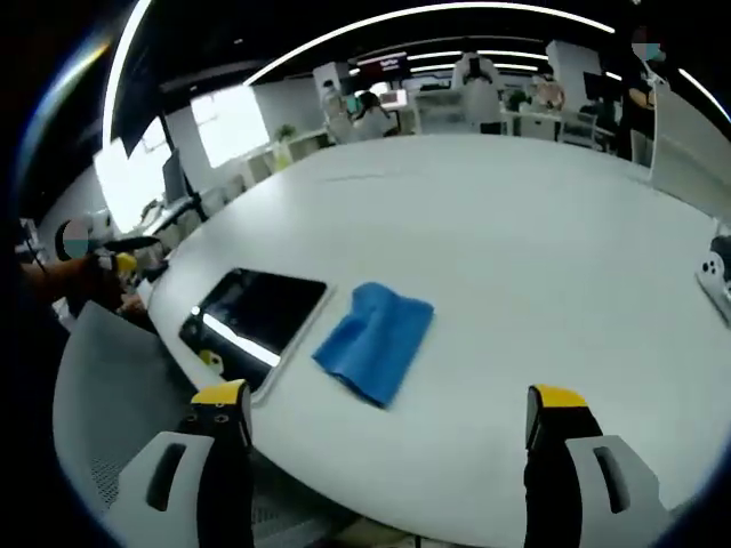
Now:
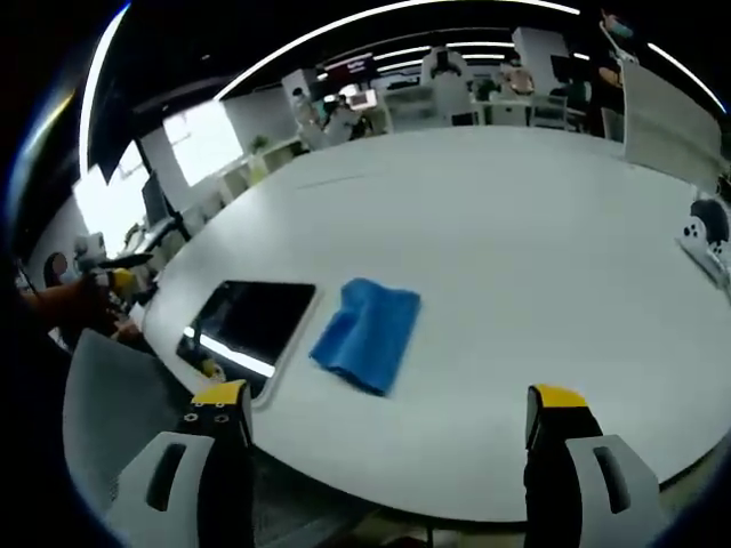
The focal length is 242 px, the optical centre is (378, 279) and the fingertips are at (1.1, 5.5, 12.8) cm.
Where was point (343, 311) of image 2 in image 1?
[352, 316]
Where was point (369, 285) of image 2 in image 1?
[382, 291]
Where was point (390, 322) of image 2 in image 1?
[400, 332]
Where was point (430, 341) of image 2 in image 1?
[438, 356]
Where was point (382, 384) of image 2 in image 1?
[383, 395]
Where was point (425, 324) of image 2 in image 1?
[435, 337]
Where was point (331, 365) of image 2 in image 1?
[334, 371]
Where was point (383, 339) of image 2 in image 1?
[390, 349]
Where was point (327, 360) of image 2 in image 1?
[330, 364]
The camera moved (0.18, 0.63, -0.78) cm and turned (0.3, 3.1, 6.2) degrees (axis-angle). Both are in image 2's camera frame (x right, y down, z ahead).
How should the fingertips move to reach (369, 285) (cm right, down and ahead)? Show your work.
Same point in image 1: (382, 291)
Lens distortion: small
Without the rotation = (382, 291) rotated by (-0.3, -3.1, -6.2) degrees = (370, 292)
Parallax in y = 292 − 285 = 7 px, too small to triangulate
Depth ≈ 23.3 cm
Right of the camera = (x − centre x) × depth / focal length = (369 − 378) × 23.3 / 242 = -0.9 cm
Down from the camera = (y − centre y) × depth / focal length = (285 − 279) × 23.3 / 242 = 0.6 cm
From the fingertips = (right, down, depth) − fingertips = (-0.9, 0.6, 23.3) − (1.1, 5.5, 12.8) = (-2.0, -4.9, 10.5) cm
Between the fingers? no
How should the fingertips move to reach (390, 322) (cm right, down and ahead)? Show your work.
Same point in image 1: (400, 332)
Lens distortion: small
Without the rotation = (400, 332) rotated by (-0.3, -3.1, -6.2) degrees = (393, 331)
Parallax in y = 331 − 322 = 9 px, too small to triangulate
Depth ≈ 20.9 cm
Right of the camera = (x − centre x) × depth / focal length = (390 − 378) × 20.9 / 242 = 1.0 cm
Down from the camera = (y − centre y) × depth / focal length = (322 − 279) × 20.9 / 242 = 3.7 cm
From the fingertips = (right, down, depth) − fingertips = (1.0, 3.7, 20.9) − (1.1, 5.5, 12.8) = (-0.1, -1.8, 8.1) cm
Between the fingers? no
